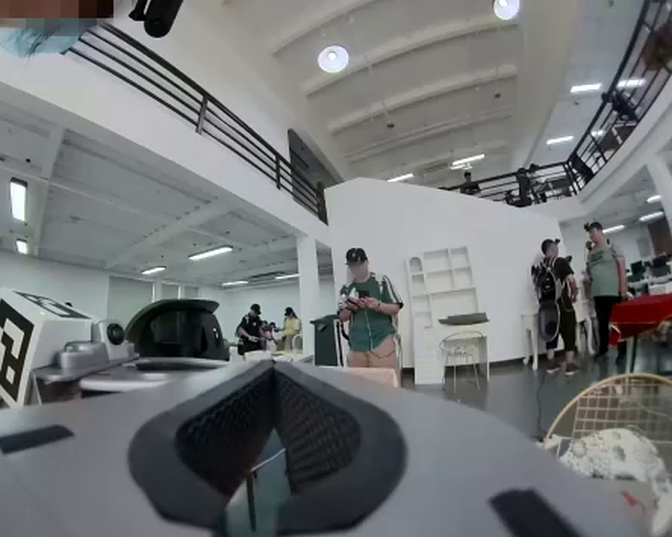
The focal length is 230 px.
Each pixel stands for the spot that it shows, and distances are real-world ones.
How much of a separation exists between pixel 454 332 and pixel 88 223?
5.82 m

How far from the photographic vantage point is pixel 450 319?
11.219 feet

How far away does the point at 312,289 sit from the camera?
357.5 cm

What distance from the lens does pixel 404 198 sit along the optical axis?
4.03 metres

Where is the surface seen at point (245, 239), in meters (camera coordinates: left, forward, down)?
(1.681, 4.028, -0.539)

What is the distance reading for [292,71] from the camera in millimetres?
3640

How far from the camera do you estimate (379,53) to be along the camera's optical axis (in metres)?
3.44

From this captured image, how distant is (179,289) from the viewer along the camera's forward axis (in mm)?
5042

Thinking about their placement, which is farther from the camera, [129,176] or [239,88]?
[239,88]

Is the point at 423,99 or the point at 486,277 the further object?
the point at 423,99

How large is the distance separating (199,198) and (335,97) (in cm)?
402.1

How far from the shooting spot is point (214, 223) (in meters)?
3.08

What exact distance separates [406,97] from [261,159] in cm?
397.0

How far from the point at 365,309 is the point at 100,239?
454.3 cm

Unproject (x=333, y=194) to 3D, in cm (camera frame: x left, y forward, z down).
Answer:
(1.3, 438.6, -145.5)

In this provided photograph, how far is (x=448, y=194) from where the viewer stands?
3.87 m

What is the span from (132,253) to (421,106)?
7322 millimetres

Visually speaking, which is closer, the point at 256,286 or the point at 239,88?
the point at 239,88

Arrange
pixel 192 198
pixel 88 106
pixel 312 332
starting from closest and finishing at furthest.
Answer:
pixel 88 106
pixel 192 198
pixel 312 332

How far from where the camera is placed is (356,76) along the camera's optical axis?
3.99m

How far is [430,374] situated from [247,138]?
4.28 metres

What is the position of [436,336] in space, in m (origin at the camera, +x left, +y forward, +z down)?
(-1.516, 3.364, 1.006)

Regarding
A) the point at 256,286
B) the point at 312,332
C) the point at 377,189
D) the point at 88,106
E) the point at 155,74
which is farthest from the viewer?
the point at 256,286
